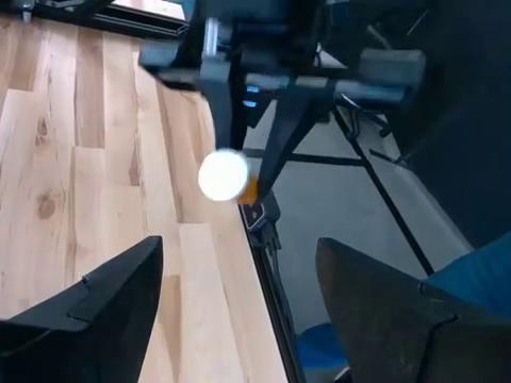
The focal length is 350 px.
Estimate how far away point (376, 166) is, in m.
2.201
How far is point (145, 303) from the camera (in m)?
0.086
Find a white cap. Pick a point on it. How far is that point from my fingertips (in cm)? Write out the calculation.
Where the fingertips would meet: at (247, 254), depth ≈ 11.0 cm
White cap: at (226, 168), depth ≈ 19.7 cm
Ahead = object depth − fingertip depth = 19.7 − 11.0 = 8.7 cm
Right of the fingertips ≈ -0.4 cm
Down from the fingertips ≈ -3.4 cm
Straight-line distance = √(ahead² + right² + down²) = √(8.7² + (-0.4)² + (-3.4)²) = 9.3 cm
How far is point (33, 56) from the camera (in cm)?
54.3
